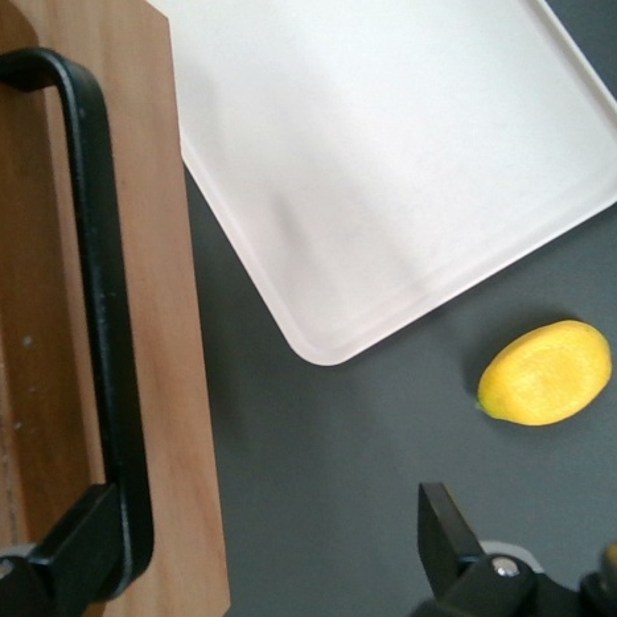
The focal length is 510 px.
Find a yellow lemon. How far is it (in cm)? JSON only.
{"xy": [544, 373], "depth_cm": 30.5}
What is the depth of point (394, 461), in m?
0.39
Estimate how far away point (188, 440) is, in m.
0.21
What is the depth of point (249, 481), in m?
0.44
